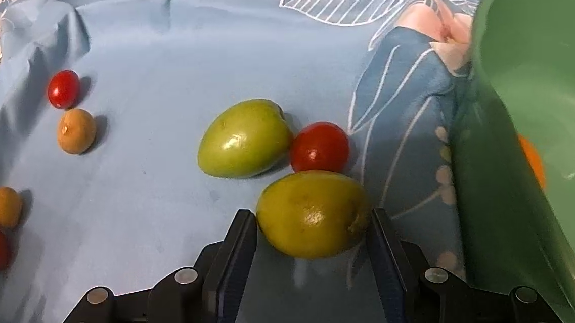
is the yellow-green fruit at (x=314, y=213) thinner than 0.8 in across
no
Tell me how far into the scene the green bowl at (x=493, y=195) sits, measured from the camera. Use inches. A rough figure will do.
3 in
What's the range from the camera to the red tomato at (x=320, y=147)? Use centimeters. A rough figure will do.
13 cm
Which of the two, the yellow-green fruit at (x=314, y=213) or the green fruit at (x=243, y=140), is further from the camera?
the green fruit
